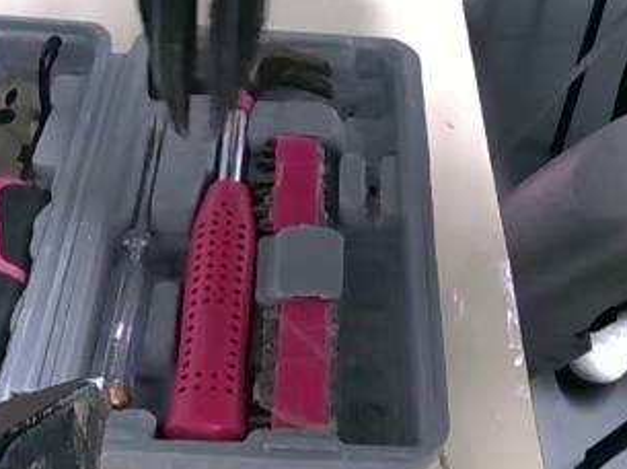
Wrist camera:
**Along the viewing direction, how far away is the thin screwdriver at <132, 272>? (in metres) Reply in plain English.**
The thin screwdriver at <132, 272> appears at a camera distance of 0.267 metres.

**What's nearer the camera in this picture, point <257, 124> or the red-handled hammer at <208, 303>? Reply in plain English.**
Of the two, point <257, 124> and the red-handled hammer at <208, 303>, the one nearest the camera is the red-handled hammer at <208, 303>.

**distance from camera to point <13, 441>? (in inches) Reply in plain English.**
The distance between the lens and point <13, 441> is 2.8 inches.

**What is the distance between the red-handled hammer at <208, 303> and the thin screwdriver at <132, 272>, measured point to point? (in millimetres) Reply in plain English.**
From the red-handled hammer at <208, 303> to the thin screwdriver at <132, 272> it is 32 millimetres.

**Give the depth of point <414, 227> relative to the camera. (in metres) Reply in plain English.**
The distance between the lens and point <414, 227> is 0.282 metres.

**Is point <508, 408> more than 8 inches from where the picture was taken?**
yes

